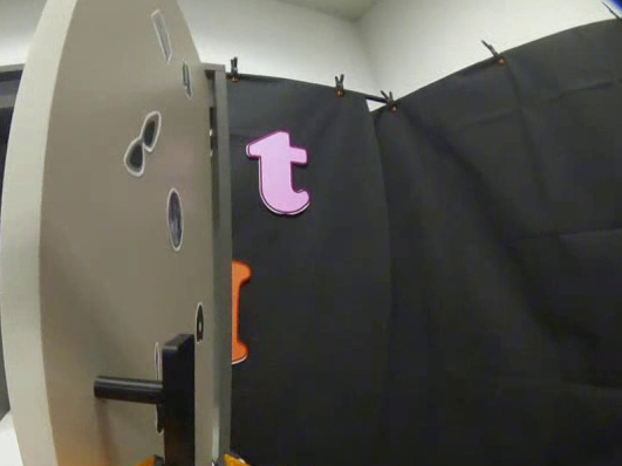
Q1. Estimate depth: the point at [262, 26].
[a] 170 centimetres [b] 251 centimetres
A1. a

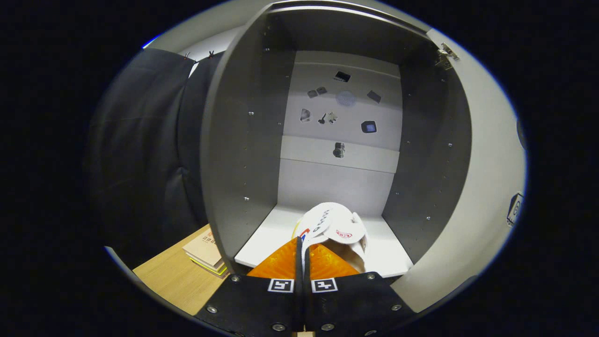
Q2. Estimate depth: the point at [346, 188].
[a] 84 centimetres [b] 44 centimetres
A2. b

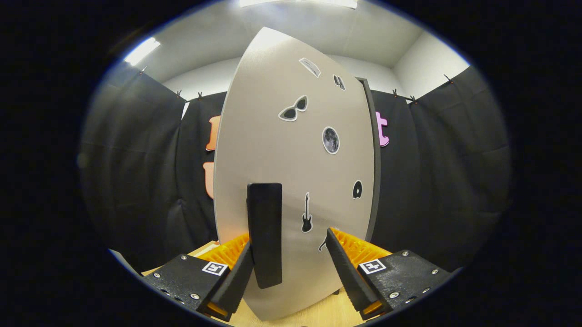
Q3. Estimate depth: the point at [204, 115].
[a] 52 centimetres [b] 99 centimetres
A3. b

